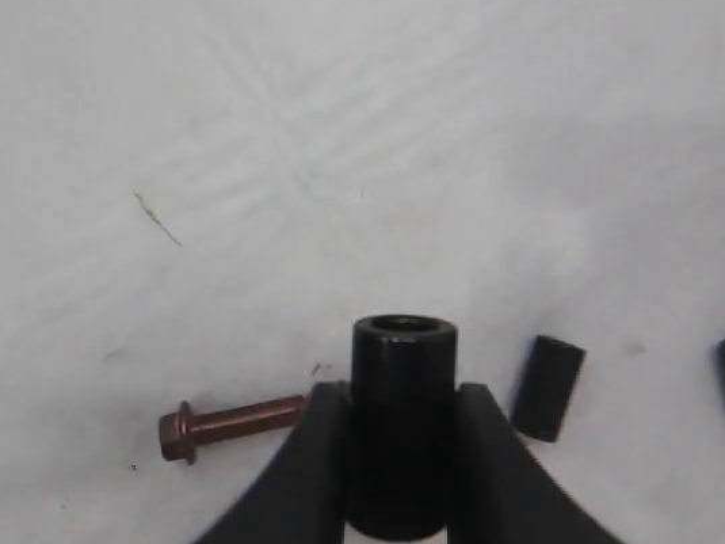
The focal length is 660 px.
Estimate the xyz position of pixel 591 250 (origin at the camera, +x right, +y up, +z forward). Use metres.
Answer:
(0.089, 0.008, 0.252)

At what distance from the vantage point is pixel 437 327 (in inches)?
4.37

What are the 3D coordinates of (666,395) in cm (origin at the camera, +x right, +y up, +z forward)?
(12.3, -5.0, 26.5)

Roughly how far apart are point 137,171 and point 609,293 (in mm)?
181

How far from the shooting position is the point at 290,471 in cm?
8.4

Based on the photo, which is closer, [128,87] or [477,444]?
[477,444]

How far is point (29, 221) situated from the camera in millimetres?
230

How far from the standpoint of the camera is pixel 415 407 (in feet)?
0.34

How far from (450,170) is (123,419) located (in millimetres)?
148

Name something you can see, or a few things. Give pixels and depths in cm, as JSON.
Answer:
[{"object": "black sleeve", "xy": [403, 422], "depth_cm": 10.4}]

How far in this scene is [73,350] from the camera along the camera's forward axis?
23.9 centimetres

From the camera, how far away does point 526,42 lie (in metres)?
0.23

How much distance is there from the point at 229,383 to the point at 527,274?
119mm

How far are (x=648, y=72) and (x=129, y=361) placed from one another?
0.22 meters

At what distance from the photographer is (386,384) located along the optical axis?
104 mm

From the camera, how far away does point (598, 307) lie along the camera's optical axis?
256 millimetres

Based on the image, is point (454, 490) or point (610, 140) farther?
point (610, 140)

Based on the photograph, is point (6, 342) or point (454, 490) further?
point (6, 342)
